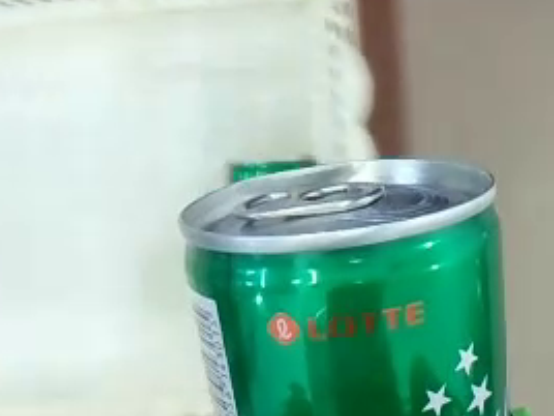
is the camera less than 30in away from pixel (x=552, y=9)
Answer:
yes
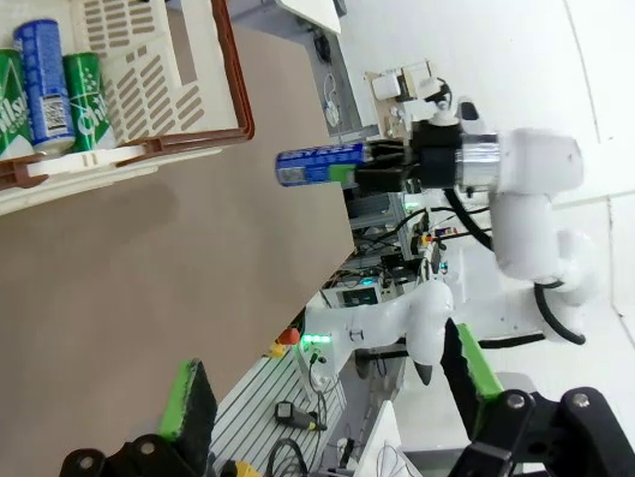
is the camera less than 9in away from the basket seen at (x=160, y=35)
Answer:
no
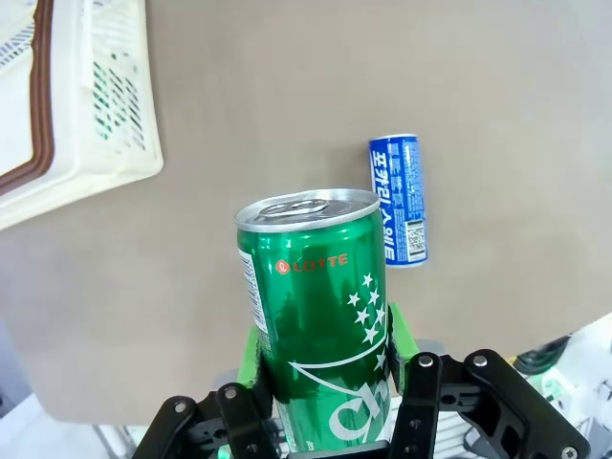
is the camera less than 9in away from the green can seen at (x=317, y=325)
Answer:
yes
